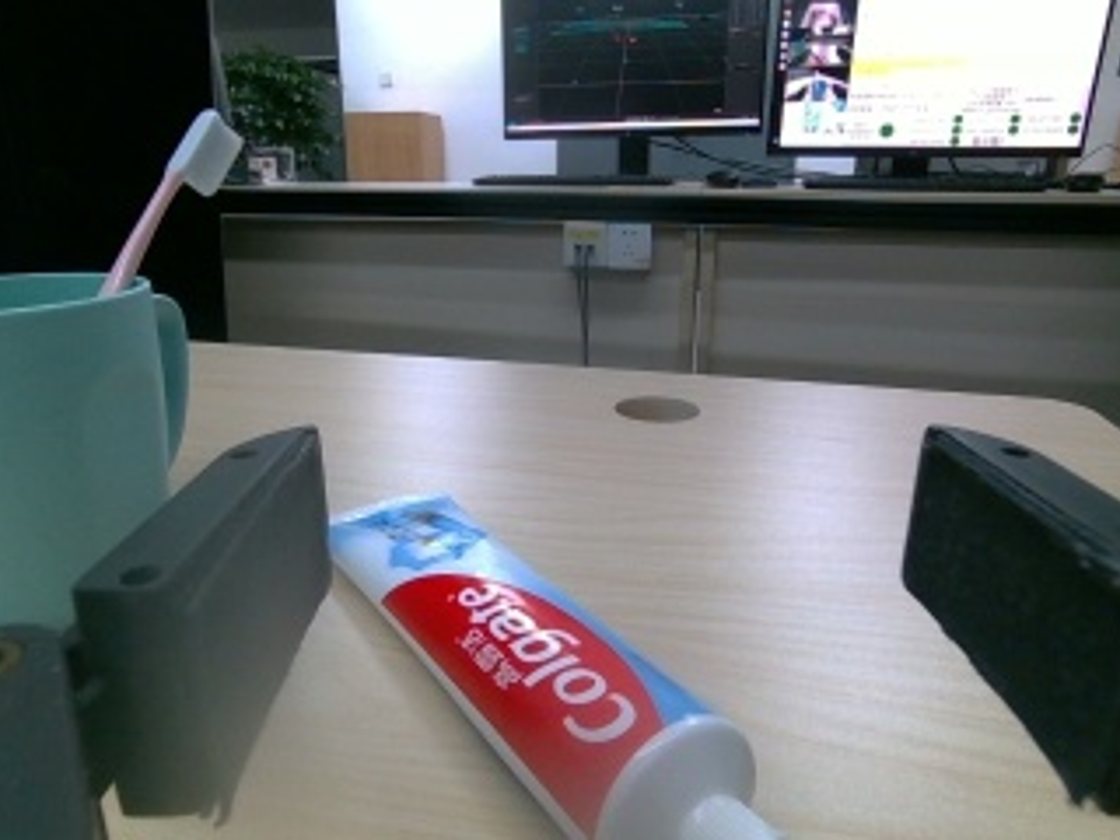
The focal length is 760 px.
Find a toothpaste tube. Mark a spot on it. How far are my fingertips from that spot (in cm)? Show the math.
Where the fingertips would meet: pixel (611, 477), depth ≈ 11.2 cm
Toothpaste tube: pixel (530, 673), depth ≈ 16.5 cm
Forward = object depth − fingertip depth = 16.5 − 11.2 = 5.3 cm
Right of the fingertips ≈ -1.3 cm
Down from the fingertips ≈ 4.7 cm
Total distance = √(forward² + right² + down²) = √(5.3² + (-1.3)² + 4.7²) = 7.2 cm
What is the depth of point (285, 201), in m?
1.403
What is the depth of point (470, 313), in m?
1.542
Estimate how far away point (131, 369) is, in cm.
23.1
